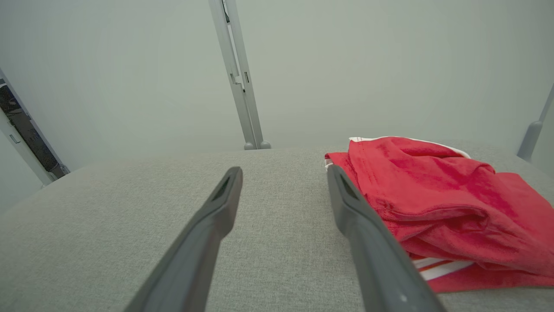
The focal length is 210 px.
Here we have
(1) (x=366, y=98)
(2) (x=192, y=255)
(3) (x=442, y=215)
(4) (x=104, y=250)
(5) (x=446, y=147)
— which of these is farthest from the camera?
(1) (x=366, y=98)

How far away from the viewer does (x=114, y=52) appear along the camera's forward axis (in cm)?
75.0

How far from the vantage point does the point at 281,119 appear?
788mm

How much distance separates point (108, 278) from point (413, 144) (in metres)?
0.403

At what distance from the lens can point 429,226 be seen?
6.86 inches

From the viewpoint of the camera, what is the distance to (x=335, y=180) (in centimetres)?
9.9

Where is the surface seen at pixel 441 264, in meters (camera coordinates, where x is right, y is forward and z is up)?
(0.148, 0.190, -0.099)

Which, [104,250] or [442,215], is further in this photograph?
[104,250]

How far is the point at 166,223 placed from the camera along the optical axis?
0.311 meters

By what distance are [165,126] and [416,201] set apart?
91.7 cm

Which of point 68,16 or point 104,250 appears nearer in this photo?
point 104,250

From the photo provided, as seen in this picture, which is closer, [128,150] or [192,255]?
[192,255]

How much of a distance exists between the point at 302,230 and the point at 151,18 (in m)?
0.811

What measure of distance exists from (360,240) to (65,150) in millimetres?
1431

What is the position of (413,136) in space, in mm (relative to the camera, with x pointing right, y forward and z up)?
(468, 739, 65)

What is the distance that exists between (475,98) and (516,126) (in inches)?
7.11

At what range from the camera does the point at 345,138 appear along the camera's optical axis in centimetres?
77.1

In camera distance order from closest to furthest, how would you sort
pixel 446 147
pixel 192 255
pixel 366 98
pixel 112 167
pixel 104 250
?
pixel 192 255, pixel 446 147, pixel 104 250, pixel 112 167, pixel 366 98

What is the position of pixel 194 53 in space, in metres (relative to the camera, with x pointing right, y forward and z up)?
(-0.283, 0.720, 0.345)

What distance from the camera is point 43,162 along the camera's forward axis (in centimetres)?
102.3

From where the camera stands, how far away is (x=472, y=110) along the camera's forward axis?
2.192 ft

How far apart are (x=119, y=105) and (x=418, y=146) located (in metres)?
1.028

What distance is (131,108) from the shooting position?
0.854 m
